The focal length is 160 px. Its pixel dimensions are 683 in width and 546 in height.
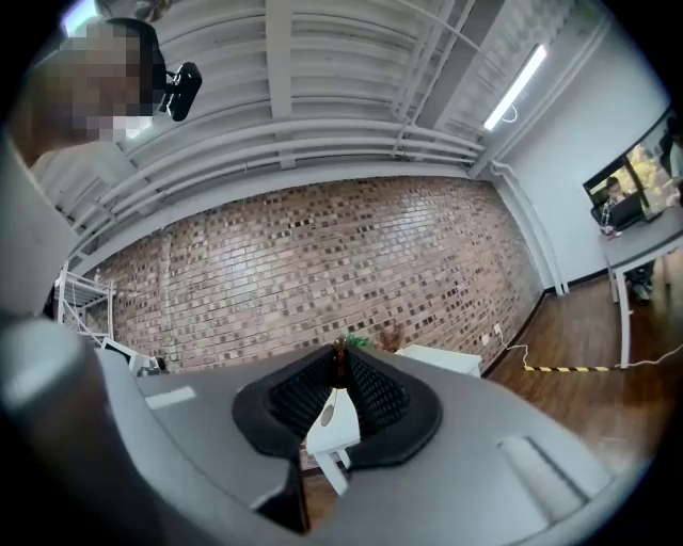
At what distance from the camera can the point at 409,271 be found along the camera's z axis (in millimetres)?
1279

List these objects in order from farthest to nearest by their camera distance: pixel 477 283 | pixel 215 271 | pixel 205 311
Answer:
pixel 477 283 > pixel 215 271 > pixel 205 311

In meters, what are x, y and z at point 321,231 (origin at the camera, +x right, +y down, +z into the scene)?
(-0.168, -0.284, 1.266)

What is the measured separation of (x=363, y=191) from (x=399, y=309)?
112.9 cm

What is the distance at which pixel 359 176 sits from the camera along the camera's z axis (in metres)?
1.52

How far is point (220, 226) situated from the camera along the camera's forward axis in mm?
1143

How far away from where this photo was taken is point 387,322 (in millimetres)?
1121

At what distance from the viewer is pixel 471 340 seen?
1.17 metres

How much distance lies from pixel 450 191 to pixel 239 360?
277.9 cm

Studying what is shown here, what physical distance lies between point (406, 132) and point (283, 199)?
4.592 ft

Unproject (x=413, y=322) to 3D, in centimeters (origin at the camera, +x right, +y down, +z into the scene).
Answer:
(54.3, 42.5, 114.9)

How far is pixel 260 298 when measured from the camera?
103.5 centimetres

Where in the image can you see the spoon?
(326, 417)

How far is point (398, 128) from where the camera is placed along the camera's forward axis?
1197mm

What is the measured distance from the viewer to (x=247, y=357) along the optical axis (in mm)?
896

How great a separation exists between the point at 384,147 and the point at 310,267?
4.715 feet

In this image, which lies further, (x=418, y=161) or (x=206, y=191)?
(x=418, y=161)

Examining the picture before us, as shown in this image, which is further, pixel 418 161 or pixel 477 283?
pixel 418 161
